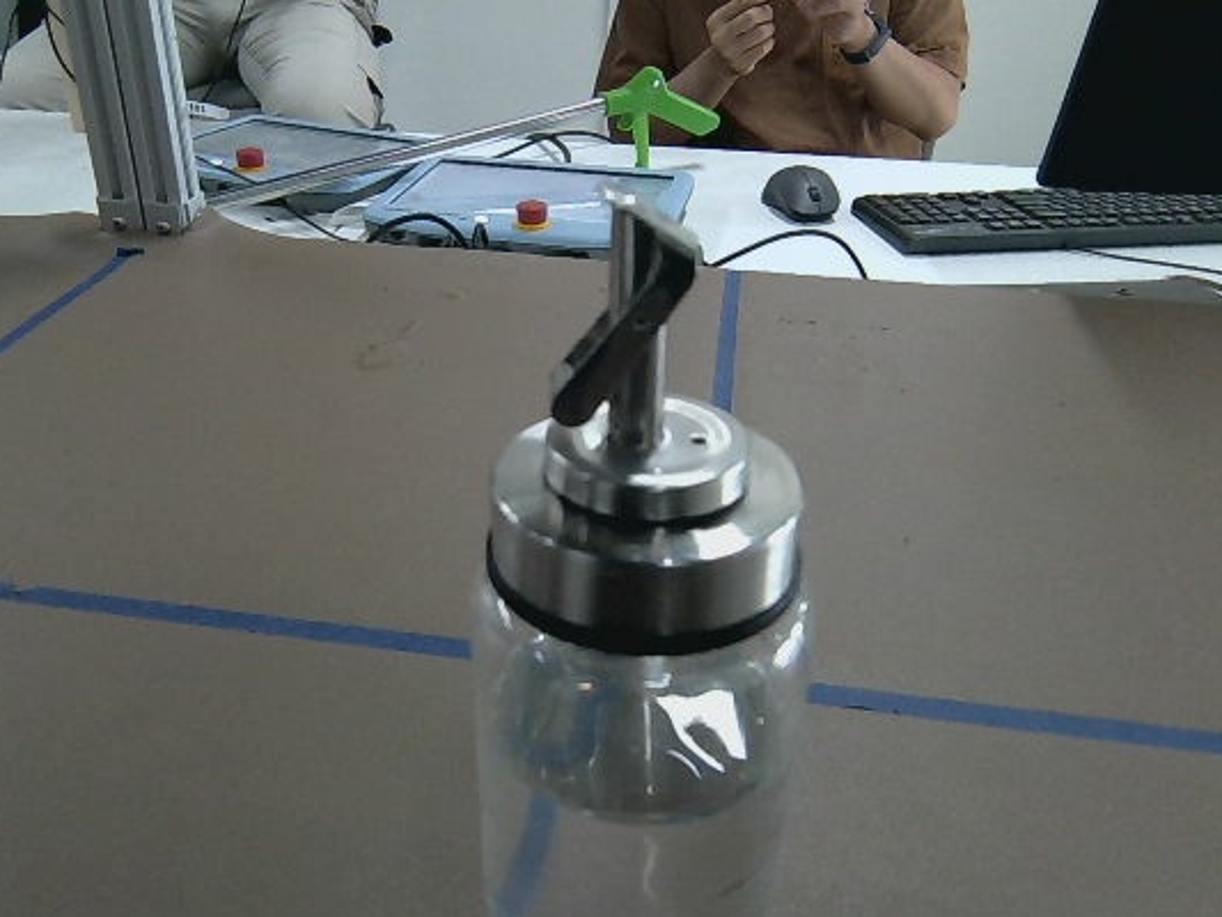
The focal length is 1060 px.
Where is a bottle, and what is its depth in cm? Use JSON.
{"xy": [638, 718], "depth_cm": 16.3}
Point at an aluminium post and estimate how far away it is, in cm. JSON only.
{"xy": [134, 74], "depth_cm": 67.3}
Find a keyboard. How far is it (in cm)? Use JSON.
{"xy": [1087, 216], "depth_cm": 107.2}
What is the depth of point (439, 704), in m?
0.360
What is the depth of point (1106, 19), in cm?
68.2
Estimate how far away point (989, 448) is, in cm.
51.2
